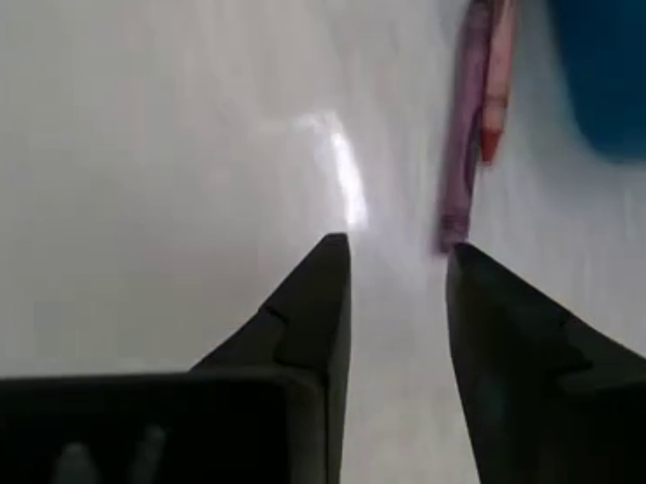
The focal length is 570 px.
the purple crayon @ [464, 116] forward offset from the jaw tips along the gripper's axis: 10.0 centimeters
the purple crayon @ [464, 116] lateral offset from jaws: right: 3.1 centimeters
